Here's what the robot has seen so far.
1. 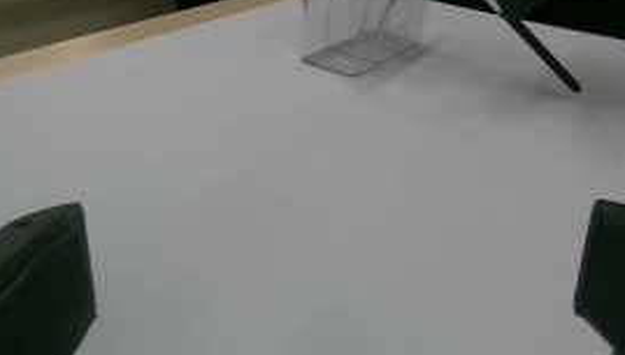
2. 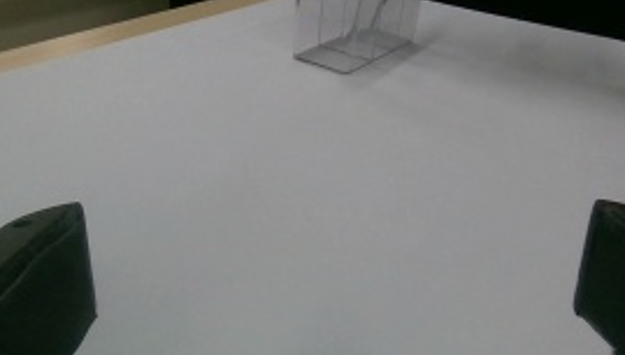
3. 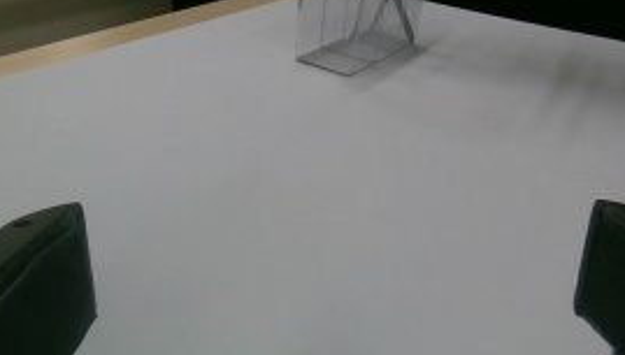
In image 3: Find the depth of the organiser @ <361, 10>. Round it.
It's 0.40 m away.
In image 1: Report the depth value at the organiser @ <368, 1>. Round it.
Roughly 0.40 m from the viewpoint.
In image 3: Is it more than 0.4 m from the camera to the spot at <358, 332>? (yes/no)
no
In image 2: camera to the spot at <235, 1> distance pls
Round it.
Depth: 0.64 m.
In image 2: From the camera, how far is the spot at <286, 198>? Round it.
It's 0.27 m away.
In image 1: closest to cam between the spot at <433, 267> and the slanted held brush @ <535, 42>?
Pretty sure it's the spot at <433, 267>.
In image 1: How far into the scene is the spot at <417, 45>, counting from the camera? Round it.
Somewhere near 0.50 m.
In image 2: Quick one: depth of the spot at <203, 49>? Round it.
Roughly 0.45 m.
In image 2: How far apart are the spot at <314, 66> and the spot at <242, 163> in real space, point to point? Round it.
0.17 m
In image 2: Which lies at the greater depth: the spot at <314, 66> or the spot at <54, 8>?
The spot at <54, 8> is the farther one.
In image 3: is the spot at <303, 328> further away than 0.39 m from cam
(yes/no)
no
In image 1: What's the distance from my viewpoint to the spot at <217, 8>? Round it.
Around 0.63 m.
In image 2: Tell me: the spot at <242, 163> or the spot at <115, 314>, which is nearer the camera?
That's the spot at <115, 314>.
